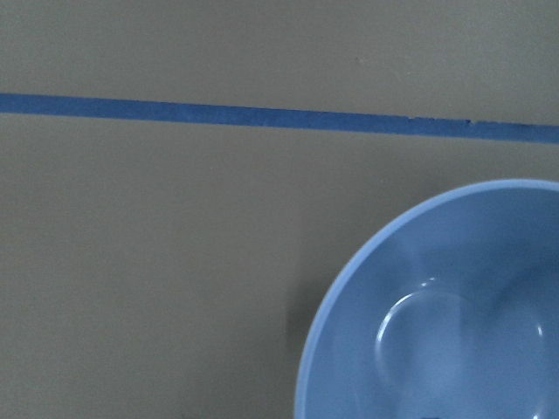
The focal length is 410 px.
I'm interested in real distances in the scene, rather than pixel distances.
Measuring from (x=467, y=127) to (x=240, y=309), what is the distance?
0.146 m

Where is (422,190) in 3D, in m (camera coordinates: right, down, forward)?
(0.071, -0.011, 0.203)

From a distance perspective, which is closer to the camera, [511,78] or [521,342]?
[521,342]

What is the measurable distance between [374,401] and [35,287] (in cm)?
16.4

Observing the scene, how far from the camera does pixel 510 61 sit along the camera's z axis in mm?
210

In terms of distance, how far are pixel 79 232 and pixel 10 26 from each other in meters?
0.107

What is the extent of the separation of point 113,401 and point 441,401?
15.1cm

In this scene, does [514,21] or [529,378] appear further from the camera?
[514,21]

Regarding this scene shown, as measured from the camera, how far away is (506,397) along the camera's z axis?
187 mm

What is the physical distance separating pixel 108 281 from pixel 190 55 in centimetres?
11.7

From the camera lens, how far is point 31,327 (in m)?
0.189

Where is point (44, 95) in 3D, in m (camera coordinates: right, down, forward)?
(-0.114, -0.056, 0.196)

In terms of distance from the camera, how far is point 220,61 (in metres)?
0.202

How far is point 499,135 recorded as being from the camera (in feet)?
0.679

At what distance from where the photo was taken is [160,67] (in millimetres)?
200

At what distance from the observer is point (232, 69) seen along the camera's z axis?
20.2cm

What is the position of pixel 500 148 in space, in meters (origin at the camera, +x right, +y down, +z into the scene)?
(0.112, -0.032, 0.207)

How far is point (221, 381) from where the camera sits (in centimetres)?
19.2

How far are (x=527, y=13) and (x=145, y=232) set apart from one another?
22.7cm

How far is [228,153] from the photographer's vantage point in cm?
19.9
